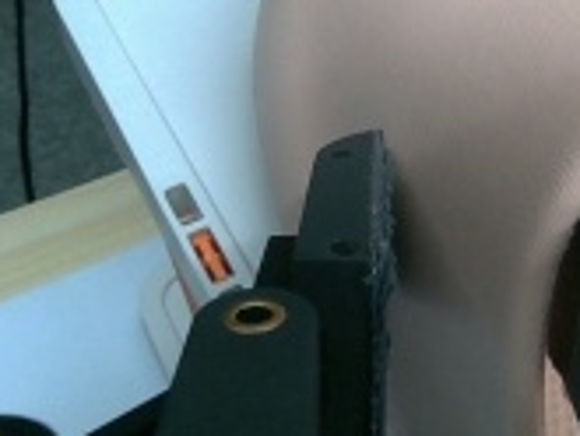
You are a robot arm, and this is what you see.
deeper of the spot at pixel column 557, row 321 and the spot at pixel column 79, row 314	The spot at pixel column 79, row 314
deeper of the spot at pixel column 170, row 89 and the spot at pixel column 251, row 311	The spot at pixel column 170, row 89
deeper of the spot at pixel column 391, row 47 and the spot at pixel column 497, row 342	The spot at pixel column 391, row 47
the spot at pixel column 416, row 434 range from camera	105 mm
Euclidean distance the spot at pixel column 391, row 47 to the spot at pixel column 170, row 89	73 mm
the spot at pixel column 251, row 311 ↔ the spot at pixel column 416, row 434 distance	44 mm
